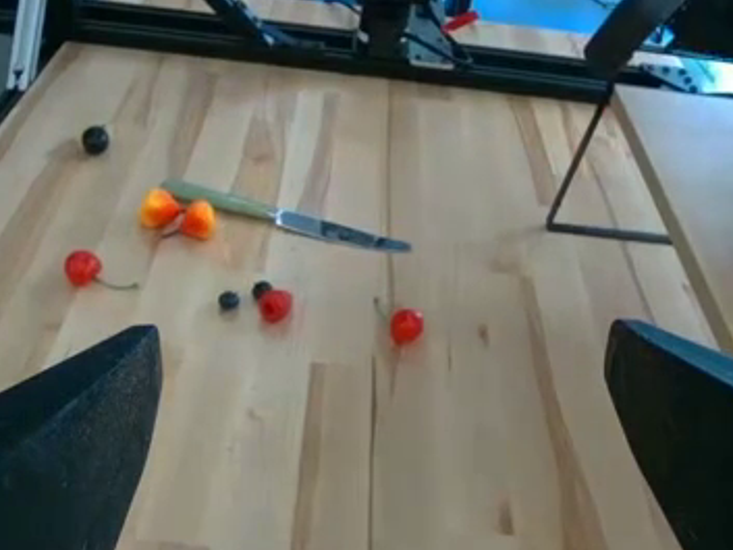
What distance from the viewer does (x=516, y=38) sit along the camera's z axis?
2.779 ft

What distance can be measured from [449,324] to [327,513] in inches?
6.97

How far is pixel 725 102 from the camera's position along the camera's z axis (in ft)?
1.661

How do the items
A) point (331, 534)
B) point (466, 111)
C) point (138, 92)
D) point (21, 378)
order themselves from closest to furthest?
point (331, 534), point (21, 378), point (138, 92), point (466, 111)

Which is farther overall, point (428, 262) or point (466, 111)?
point (466, 111)

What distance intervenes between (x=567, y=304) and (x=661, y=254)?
124 millimetres

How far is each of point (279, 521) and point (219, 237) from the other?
243 millimetres

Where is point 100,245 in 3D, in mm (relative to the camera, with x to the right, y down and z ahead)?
(-210, -23, 524)

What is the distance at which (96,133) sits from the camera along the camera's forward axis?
0.595 metres

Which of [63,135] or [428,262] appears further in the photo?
[63,135]

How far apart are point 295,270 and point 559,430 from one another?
22.5 cm

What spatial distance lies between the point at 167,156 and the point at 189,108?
0.268 feet

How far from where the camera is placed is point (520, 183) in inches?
25.73

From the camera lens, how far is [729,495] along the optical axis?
3.44 inches

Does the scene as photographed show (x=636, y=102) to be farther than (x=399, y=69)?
No

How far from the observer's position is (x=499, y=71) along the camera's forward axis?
77.2 centimetres

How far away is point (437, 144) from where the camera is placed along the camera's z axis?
26.96 inches

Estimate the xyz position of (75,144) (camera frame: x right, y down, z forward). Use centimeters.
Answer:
(-26.9, -12.1, 60.8)

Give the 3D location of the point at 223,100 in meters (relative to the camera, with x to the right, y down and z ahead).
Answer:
(-0.149, -0.181, 0.690)

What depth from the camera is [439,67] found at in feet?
2.488

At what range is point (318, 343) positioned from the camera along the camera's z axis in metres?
0.486

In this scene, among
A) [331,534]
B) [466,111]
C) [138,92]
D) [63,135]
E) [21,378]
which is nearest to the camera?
[331,534]

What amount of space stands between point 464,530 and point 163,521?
174 millimetres
